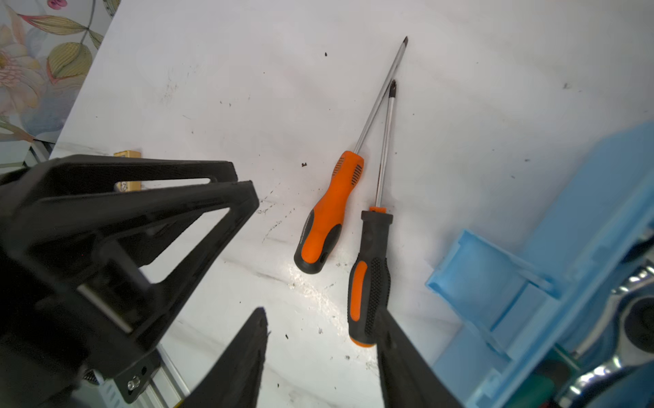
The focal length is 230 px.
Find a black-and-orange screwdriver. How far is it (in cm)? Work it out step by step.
Position in the image: (369, 289)
Endpoints: (362, 346), (394, 80)
Apparent span = √((394 − 362)² + (346 − 80)²) = 268 px
Actual span ≈ 19.8 cm
Distance from the camera = focal length × actual span ÷ apparent span = 230 × 19.8 ÷ 268 = 17.0 cm
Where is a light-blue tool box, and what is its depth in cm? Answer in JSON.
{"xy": [518, 296], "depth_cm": 11.6}
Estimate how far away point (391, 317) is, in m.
0.084
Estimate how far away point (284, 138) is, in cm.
22.8
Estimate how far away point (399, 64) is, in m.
0.195
